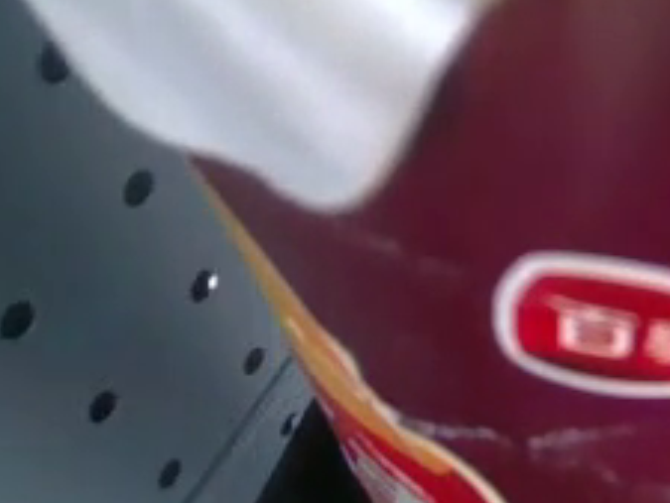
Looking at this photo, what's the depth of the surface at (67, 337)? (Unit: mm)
144 millimetres

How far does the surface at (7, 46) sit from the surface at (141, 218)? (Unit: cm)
3.4 centimetres

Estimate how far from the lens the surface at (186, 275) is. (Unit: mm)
159 millimetres

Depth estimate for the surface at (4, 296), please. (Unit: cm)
13.3 centimetres

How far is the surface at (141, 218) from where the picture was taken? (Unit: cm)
14.7 centimetres

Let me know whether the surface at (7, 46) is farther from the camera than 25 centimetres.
no

